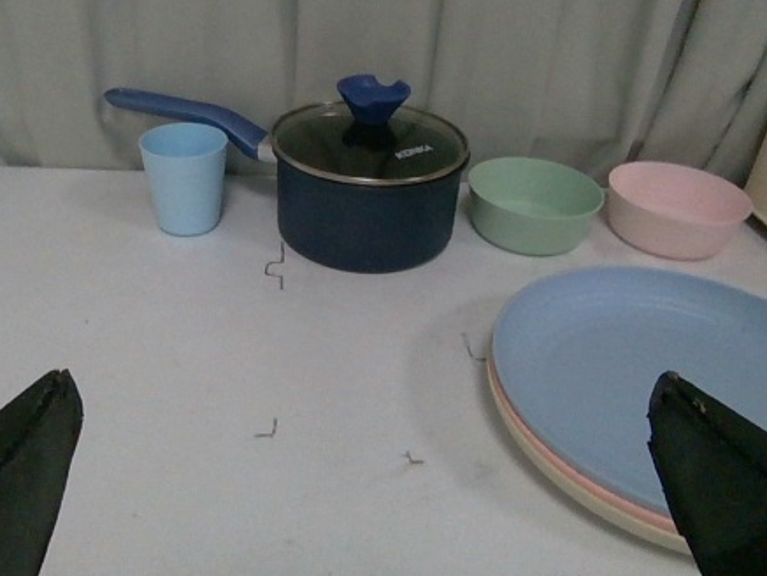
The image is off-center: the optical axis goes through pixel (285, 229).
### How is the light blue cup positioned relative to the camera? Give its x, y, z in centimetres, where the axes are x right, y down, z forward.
(-9.3, -6.9, 64.0)

